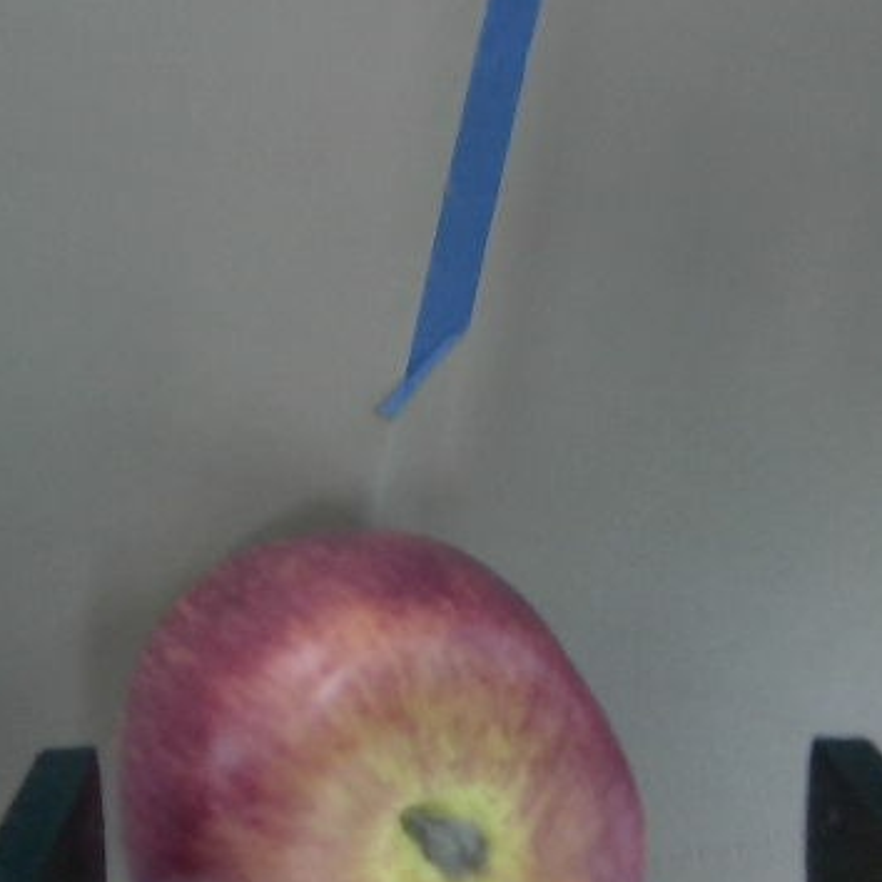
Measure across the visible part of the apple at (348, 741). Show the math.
Actual size ≈ 6.7 cm
Edge pixels: (123, 741), (616, 741)
Apparent size = 616 − 123 = 493 px
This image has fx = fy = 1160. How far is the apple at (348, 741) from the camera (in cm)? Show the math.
Distance = focal length × actual size / apparent size = 1160 × 6.7 / 493 = 15.8 cm
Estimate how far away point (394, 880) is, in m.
0.14
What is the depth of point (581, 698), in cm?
15.6
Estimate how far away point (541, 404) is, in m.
0.21
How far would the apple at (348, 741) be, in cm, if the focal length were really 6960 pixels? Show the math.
Distance = focal length × actual size / apparent size = 6960 × 6.7 / 493 = 94.6 cm
